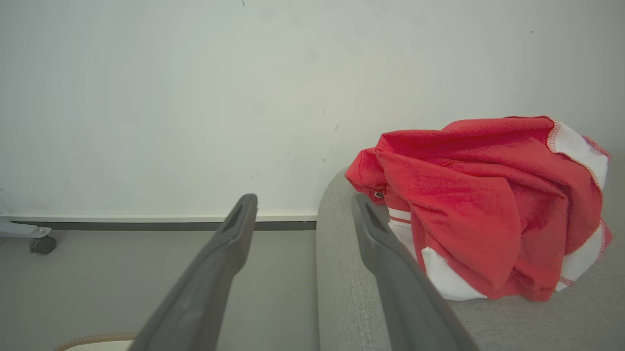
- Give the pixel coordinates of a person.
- I can't see the person here.
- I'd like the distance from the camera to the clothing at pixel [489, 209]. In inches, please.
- Maybe 7.4 inches.
